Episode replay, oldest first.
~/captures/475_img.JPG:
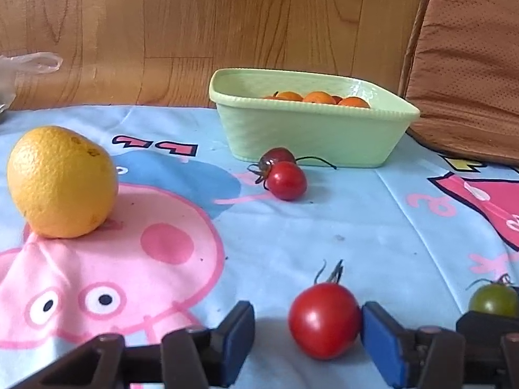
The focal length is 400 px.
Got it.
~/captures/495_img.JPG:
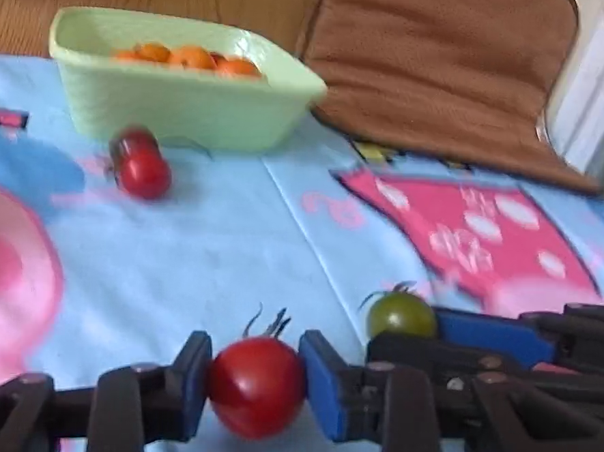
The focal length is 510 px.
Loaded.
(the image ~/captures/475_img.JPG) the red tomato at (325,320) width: 2.8 cm.
